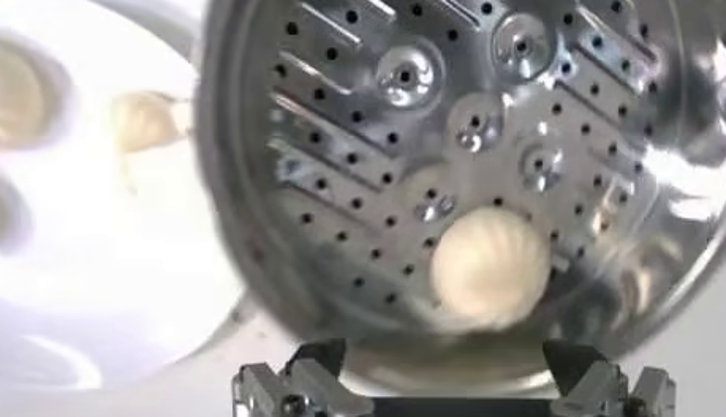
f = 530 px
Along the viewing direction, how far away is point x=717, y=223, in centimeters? 27.5 centimeters
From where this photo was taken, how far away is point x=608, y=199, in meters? 0.336 meters
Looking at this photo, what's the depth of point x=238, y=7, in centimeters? 24.2 centimeters
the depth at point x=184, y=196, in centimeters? 26.6 centimeters
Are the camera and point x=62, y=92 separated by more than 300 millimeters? yes
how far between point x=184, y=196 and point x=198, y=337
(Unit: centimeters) 24.4 centimeters
